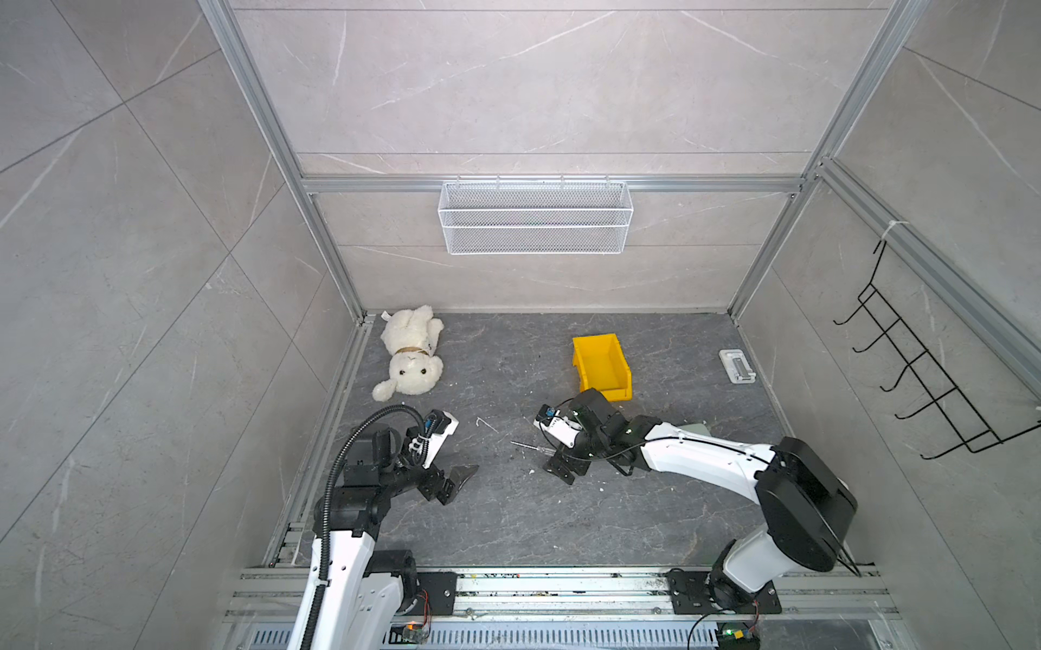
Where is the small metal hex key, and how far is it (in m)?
(487, 424), 0.988 m
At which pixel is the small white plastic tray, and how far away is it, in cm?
(734, 361), 109.9 cm
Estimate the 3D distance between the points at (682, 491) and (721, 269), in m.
0.65
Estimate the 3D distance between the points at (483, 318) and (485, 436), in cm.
40.1
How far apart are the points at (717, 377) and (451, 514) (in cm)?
77.4
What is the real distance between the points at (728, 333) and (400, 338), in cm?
95.5
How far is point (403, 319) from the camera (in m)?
1.07
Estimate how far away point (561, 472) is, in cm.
77.1
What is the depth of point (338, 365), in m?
1.17
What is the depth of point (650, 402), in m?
1.03
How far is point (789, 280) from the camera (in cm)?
104.3
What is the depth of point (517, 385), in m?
1.07
